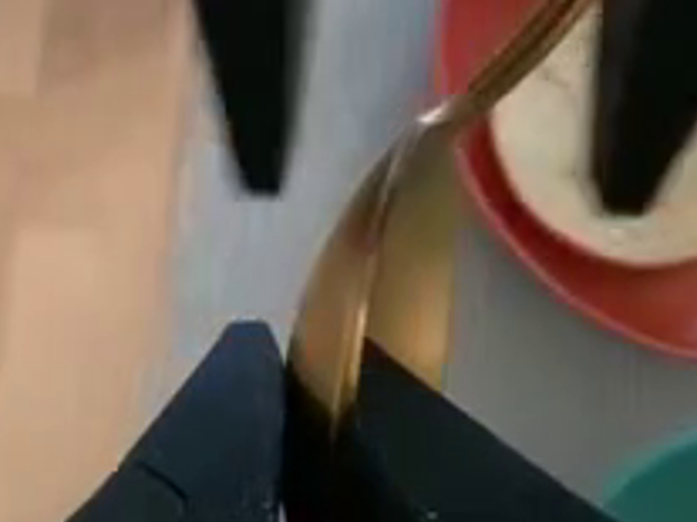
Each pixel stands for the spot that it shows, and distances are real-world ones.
| pixel 611,493 to pixel 227,426 dist | 26.3 centimeters. |
| measured distance the gold spoon located at 392,234 to pixel 324,203 | 28.7 centimeters. |
